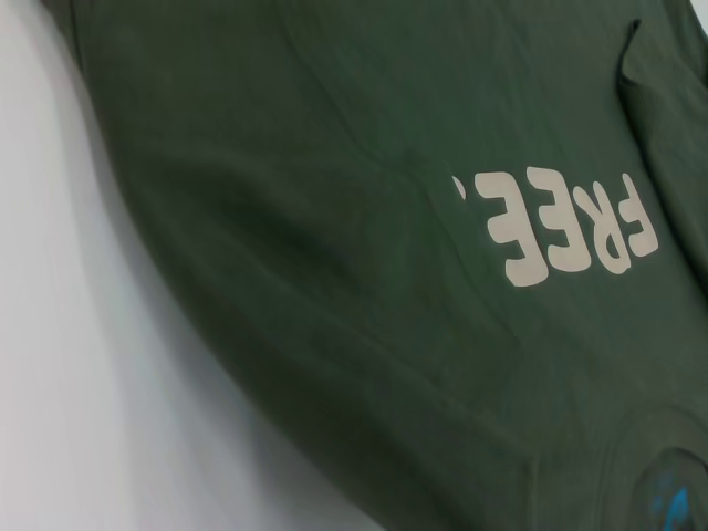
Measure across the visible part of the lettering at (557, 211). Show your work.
True size ≈ 5.2 cm
Edge pixels: (546, 169), (573, 271)
Apparent size = √((573 − 546)² + (271 − 169)²) = 106 px
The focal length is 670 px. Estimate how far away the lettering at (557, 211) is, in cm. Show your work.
Distance = focal length × true size ÷ apparent size = 670 × 5.2 ÷ 106 = 32.9 cm
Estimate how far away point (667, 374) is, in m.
0.344
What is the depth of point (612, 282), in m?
0.337
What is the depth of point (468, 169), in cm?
29.0
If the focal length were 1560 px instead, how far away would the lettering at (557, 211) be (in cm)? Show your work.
Distance = focal length × true size ÷ apparent size = 1560 × 5.2 ÷ 106 = 76.5 cm
